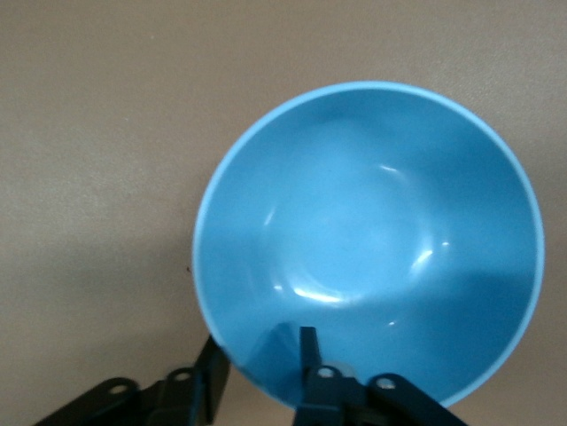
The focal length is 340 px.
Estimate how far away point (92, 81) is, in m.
0.181
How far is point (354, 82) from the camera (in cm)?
17.8
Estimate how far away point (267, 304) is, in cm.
16.2
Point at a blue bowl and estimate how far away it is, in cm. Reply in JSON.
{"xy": [368, 216], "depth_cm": 17.0}
